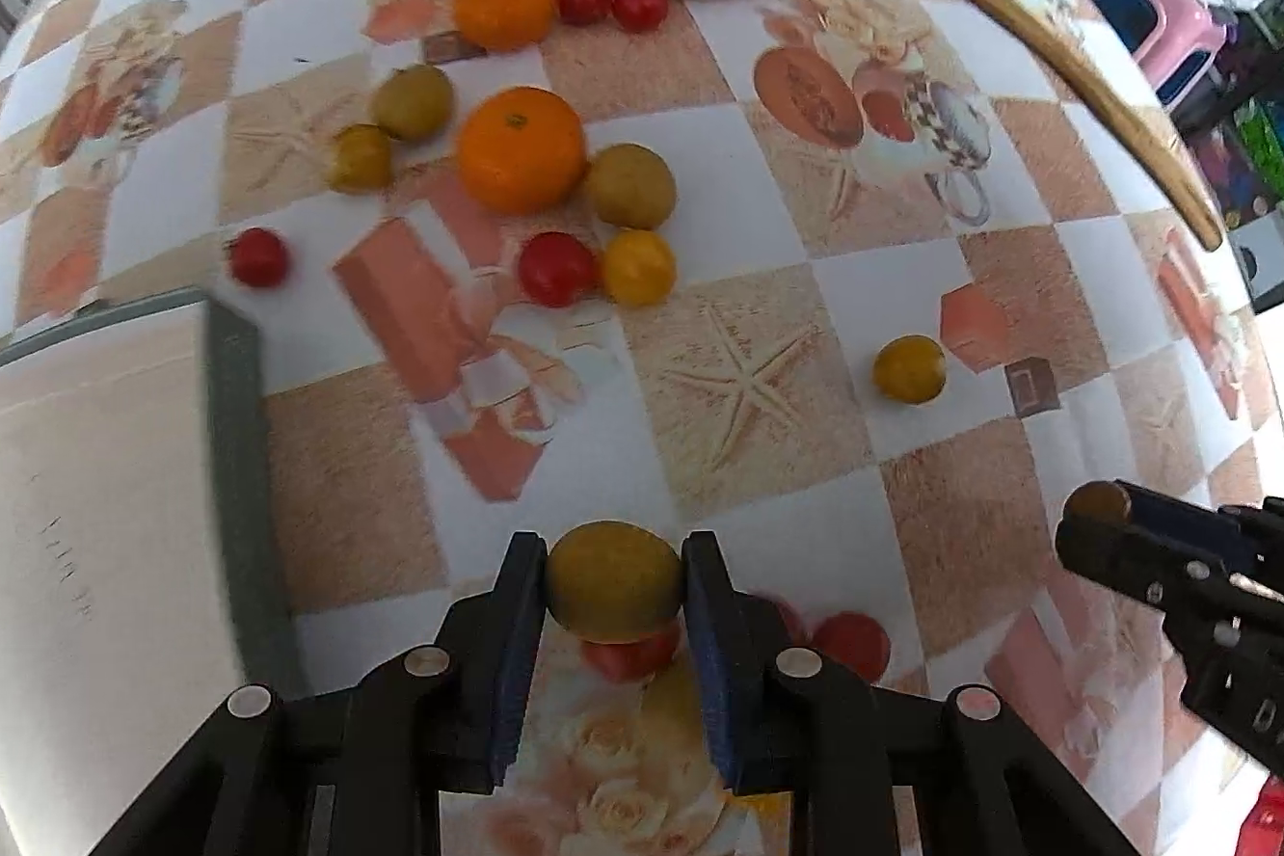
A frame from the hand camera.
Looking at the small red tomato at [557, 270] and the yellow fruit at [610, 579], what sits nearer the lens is the yellow fruit.
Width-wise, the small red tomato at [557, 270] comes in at 2.1 centimetres.
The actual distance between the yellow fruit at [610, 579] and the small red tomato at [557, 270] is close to 8.5 centimetres.
